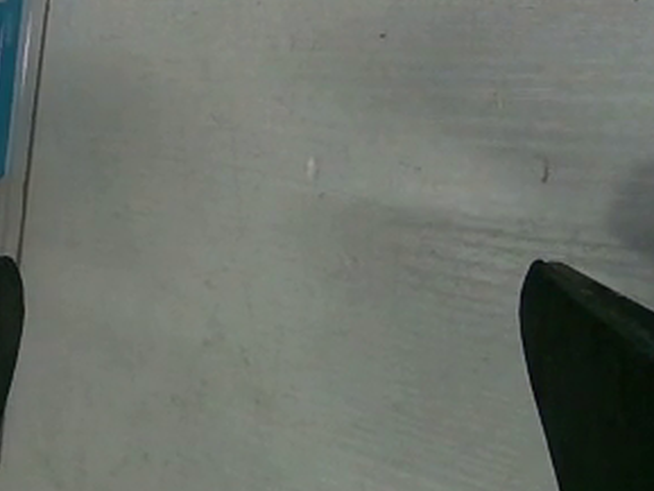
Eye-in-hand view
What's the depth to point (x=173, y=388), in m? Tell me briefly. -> Point (x=173, y=388) is at a depth of 0.249 m.
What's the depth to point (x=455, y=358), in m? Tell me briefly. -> Point (x=455, y=358) is at a depth of 0.194 m.
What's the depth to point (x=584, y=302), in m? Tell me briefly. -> Point (x=584, y=302) is at a depth of 0.122 m.
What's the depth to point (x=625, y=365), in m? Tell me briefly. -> Point (x=625, y=365) is at a depth of 0.107 m.
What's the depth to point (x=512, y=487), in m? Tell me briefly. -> Point (x=512, y=487) is at a depth of 0.196 m.
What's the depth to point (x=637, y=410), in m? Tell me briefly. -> Point (x=637, y=410) is at a depth of 0.104 m.
